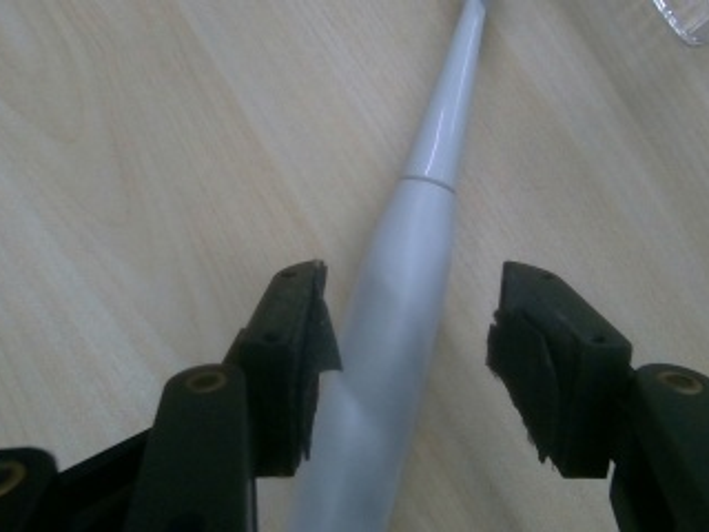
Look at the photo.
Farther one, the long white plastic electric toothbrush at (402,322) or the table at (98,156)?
The table sits farther back.
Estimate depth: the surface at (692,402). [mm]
61 millimetres or so.
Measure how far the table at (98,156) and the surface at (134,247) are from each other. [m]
About 0.030 metres, straight-line.
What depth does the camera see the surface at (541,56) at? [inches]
About 5.8 inches from the camera.
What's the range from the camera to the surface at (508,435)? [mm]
Maybe 137 millimetres.
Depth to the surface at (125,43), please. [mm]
Its depth is about 150 millimetres.
